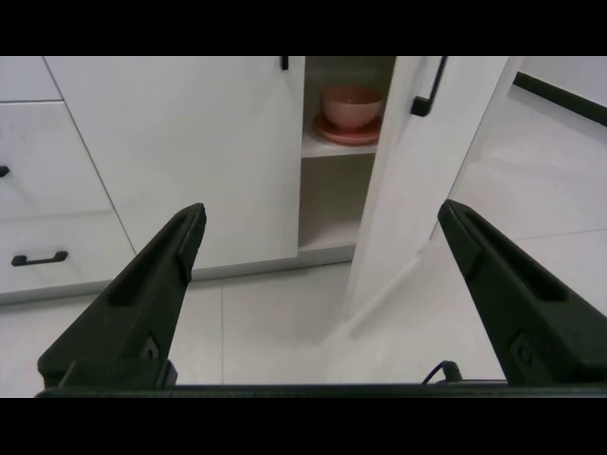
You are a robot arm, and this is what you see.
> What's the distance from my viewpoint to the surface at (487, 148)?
161 centimeters
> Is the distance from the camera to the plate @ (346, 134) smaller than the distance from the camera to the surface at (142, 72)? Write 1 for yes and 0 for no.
0
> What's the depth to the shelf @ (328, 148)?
67 centimeters
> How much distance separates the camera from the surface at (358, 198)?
100 centimeters
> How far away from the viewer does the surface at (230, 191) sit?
67 centimeters
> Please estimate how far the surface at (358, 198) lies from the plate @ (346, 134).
33 centimeters
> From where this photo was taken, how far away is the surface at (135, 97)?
51 centimeters
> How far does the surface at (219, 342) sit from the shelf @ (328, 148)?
53 centimeters
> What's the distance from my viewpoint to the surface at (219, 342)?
76 centimeters
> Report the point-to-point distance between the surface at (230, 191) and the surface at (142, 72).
26 centimeters
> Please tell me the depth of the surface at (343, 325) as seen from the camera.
81 centimeters
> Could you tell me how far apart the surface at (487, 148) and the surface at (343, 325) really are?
135 centimeters
